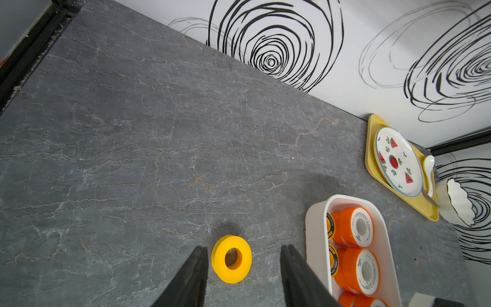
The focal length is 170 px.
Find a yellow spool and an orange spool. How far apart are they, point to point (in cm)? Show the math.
Yellow spool: at (231, 274), depth ≈ 24.6 cm
Orange spool: at (360, 269), depth ≈ 30.5 cm
Gap across the image ≈ 22.9 cm
Depth gap = 30.5 - 24.6 = 5.9 cm
Straight-line distance = √(gap across the image² + depth gap²) = √(22.9² + 5.9²) = 23.6 cm
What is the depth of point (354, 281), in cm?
29.8
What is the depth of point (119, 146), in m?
0.262
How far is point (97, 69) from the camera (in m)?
0.284
